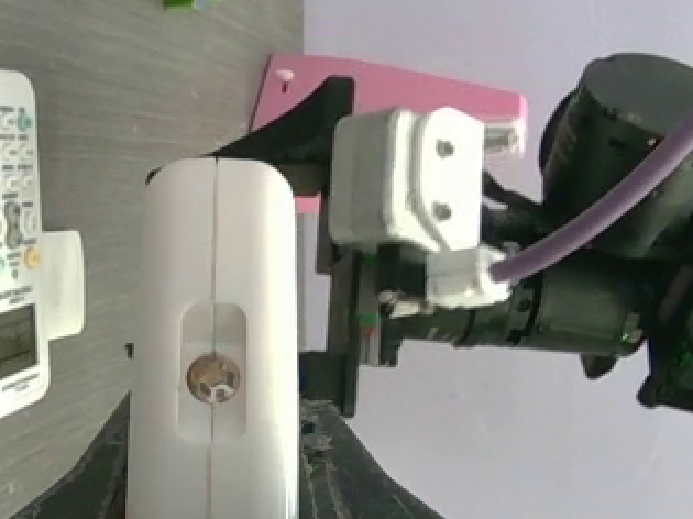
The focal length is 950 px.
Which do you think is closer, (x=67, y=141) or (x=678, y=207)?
(x=678, y=207)

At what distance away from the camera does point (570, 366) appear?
88.7 centimetres

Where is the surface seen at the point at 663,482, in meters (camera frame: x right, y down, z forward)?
(0.281, 0.201, 0.879)

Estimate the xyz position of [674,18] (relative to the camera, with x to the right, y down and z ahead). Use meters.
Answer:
(0.278, -0.206, 0.853)

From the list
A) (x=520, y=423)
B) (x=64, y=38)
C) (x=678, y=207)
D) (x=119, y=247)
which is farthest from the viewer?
(x=520, y=423)

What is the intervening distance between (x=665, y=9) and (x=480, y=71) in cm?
16.2

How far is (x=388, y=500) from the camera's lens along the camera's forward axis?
0.097 metres

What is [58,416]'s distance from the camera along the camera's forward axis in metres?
0.432

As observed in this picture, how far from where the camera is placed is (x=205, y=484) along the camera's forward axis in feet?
0.305

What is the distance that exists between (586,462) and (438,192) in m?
0.663

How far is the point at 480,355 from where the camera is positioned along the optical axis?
2.960 ft

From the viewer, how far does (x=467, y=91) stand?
0.731 meters

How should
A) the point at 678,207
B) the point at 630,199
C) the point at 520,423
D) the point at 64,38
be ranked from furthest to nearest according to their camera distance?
the point at 520,423, the point at 64,38, the point at 678,207, the point at 630,199

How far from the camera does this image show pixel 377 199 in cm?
28.5

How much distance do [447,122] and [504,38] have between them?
61.6cm

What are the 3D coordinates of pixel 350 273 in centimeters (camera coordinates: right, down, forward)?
(0.1, 0.5, 33.3)

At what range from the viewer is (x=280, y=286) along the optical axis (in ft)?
0.333

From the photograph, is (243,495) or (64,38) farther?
(64,38)

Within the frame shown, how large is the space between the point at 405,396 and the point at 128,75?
504 mm

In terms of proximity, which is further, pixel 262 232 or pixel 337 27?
pixel 337 27

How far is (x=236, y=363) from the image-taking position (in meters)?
0.097

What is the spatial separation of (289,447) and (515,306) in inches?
11.25

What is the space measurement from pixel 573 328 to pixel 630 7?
56.0cm
